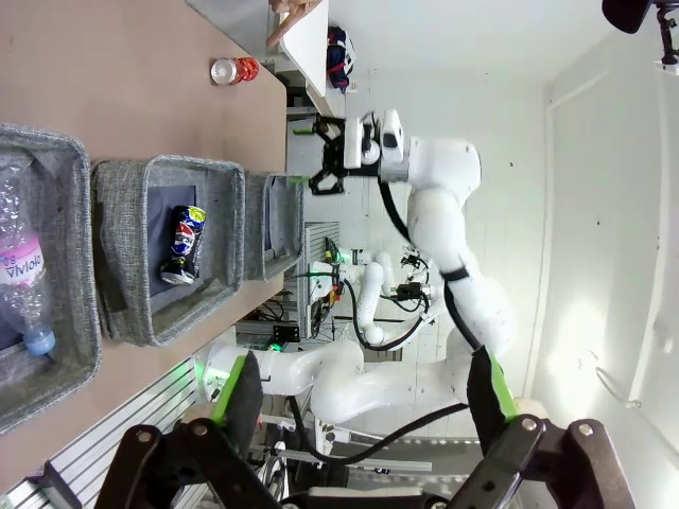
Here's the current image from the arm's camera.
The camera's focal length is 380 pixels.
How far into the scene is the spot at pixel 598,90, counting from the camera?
Depth: 2054 mm.
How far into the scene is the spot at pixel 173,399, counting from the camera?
Depth: 790 mm.
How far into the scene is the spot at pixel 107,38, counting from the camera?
Depth: 350 mm.
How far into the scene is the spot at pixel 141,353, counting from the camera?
Depth: 483 mm.
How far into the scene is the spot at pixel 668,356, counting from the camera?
Depth: 1428 mm.
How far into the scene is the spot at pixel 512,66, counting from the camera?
Depth: 2711 mm.
